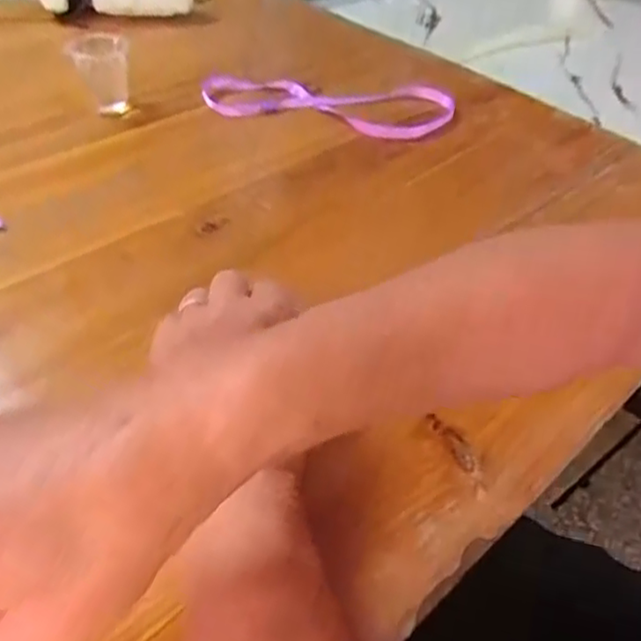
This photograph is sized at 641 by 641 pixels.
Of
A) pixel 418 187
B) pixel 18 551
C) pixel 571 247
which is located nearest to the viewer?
pixel 18 551

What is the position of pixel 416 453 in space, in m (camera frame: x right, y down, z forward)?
(0.050, 0.070, 0.337)

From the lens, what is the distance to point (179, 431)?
0.601ft

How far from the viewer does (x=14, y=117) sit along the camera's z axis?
566 millimetres

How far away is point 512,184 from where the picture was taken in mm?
536

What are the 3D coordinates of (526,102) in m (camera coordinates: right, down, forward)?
(0.205, -0.217, 0.640)

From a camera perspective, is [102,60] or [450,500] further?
[102,60]

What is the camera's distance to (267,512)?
0.257m

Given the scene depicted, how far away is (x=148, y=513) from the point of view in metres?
0.177

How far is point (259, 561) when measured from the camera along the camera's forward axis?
24.6 centimetres

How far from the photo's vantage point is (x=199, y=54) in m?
0.776

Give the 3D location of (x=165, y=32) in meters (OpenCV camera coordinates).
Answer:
(-0.181, -0.337, 0.750)

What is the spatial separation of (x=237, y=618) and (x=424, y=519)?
0.116 meters

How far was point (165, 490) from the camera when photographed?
179 millimetres

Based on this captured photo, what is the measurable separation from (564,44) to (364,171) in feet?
2.242

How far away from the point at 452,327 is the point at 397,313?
0.025m

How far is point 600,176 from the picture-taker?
566 millimetres

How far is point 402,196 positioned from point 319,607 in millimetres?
364

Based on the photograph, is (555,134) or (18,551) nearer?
(18,551)

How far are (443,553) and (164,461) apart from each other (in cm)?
18.1

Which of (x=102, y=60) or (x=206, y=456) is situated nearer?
(x=206, y=456)

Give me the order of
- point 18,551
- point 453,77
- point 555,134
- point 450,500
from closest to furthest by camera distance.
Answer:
point 18,551
point 450,500
point 555,134
point 453,77

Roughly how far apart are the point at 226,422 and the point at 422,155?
0.417 meters
